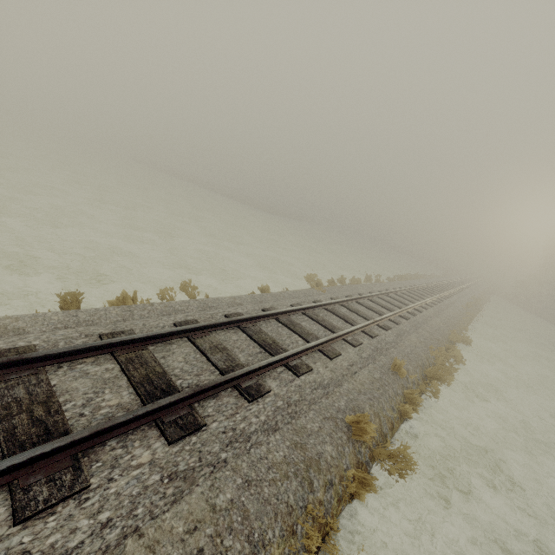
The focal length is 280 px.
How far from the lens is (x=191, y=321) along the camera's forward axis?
20.4 ft

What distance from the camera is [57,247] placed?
10.5 m

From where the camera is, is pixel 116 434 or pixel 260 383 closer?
pixel 116 434

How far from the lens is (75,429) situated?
3.27 meters

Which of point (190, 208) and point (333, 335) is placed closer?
point (333, 335)

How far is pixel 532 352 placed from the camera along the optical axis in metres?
18.5

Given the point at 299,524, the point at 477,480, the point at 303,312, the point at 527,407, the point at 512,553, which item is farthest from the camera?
the point at 527,407

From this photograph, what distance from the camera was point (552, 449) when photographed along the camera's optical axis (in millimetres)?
8383

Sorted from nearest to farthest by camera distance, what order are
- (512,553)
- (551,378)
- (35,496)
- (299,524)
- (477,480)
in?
(35,496)
(299,524)
(512,553)
(477,480)
(551,378)

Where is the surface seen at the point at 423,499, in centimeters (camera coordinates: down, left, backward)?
(432, -285, -541)

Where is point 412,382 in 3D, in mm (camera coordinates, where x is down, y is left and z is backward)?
(3011, -3853, -7930)

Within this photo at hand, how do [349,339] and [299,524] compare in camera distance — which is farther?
[349,339]

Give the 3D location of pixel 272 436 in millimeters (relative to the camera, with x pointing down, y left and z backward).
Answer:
(2462, 74, -4293)

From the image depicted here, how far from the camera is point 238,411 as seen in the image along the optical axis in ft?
14.2

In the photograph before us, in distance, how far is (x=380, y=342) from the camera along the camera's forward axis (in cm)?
893

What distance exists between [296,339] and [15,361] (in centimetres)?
531

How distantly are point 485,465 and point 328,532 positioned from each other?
5.47 metres

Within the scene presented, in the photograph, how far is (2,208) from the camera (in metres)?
12.3

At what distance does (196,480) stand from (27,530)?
1.52m

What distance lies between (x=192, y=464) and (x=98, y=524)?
3.37 feet
